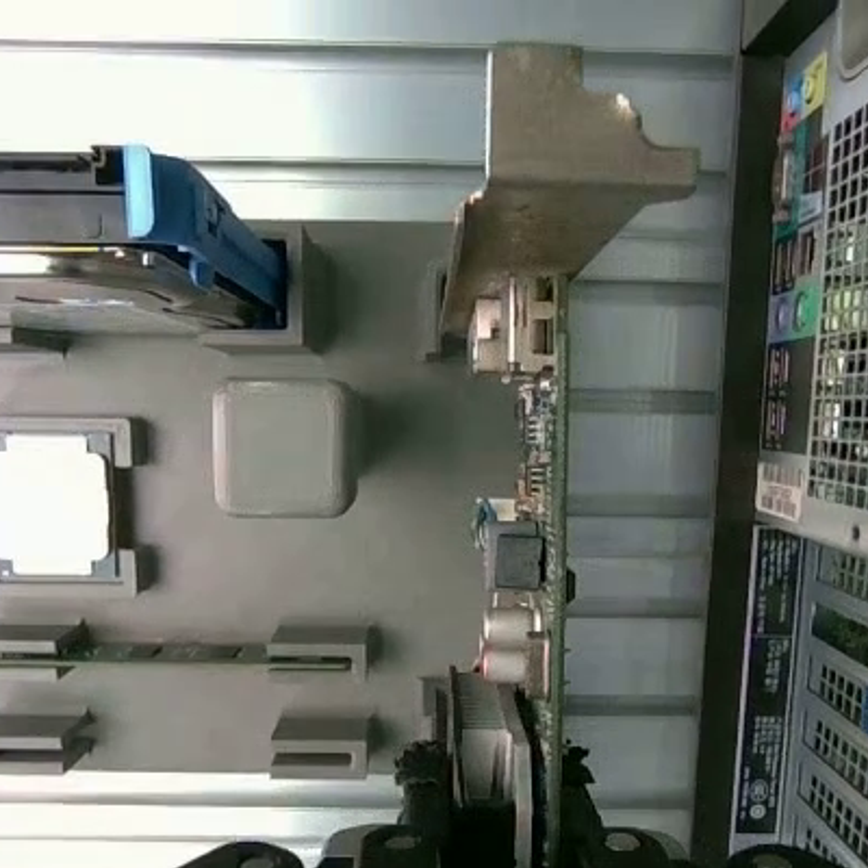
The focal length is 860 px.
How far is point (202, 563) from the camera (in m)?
0.32
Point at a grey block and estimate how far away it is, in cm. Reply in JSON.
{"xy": [311, 747], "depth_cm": 31.0}
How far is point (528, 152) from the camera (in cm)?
8.8
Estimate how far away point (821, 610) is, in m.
0.30
